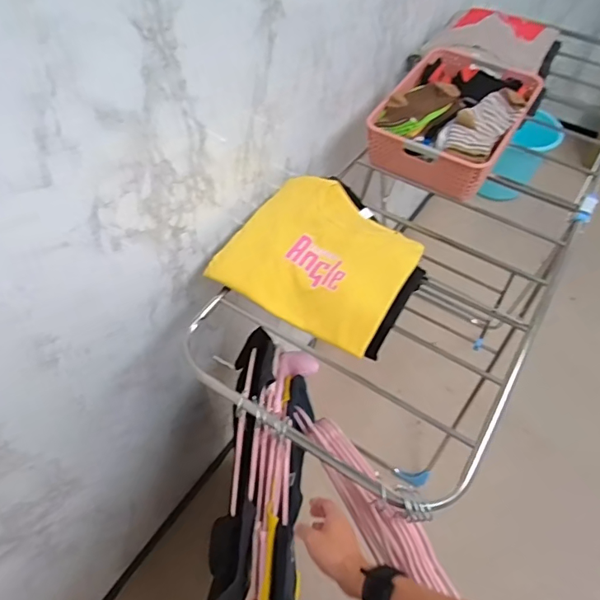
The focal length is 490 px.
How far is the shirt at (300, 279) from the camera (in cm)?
82.6
